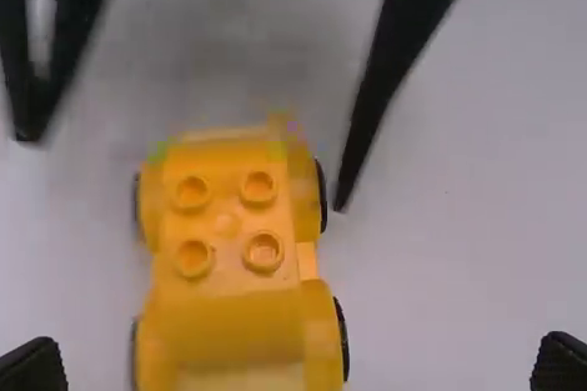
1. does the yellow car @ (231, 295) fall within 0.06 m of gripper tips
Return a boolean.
true
